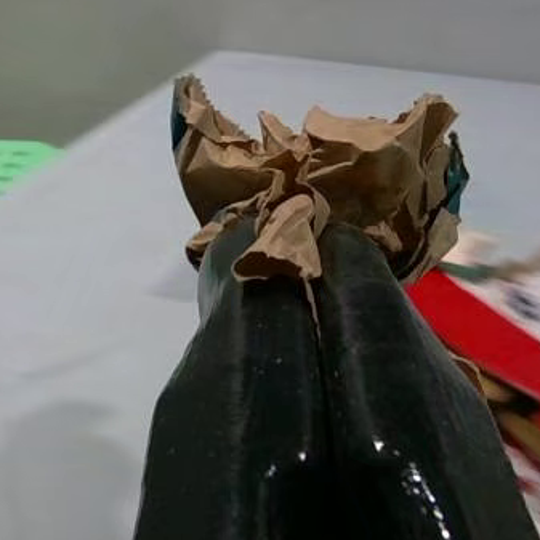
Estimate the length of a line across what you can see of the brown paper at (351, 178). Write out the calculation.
Physical size ≈ 5.3 cm
Endpoints: (181, 178), (446, 178)
Size in the image = 446 − 181 = 265 px
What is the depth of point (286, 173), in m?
0.119
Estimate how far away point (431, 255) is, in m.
0.132
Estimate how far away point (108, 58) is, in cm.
87.5
